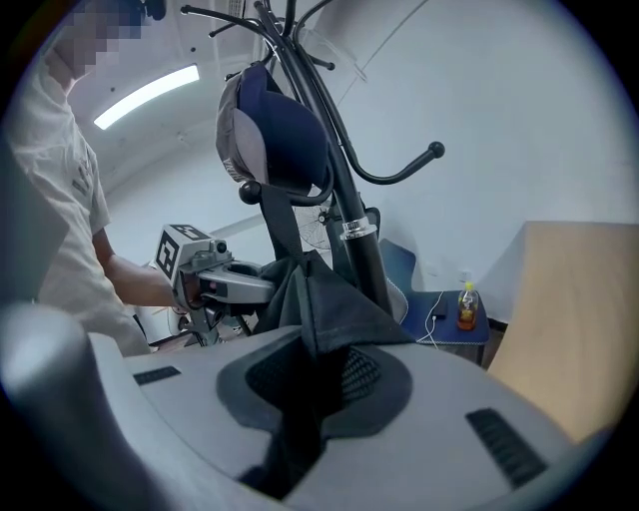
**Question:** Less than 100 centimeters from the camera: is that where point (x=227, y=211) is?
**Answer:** no

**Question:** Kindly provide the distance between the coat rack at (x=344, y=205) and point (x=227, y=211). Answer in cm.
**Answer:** 252 centimeters

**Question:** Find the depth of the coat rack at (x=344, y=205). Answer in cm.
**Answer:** 20 centimeters

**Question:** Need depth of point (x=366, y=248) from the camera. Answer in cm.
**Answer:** 21 centimeters

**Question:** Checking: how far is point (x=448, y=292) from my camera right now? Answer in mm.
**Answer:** 688 millimeters

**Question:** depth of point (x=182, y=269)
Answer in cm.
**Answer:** 14 centimeters

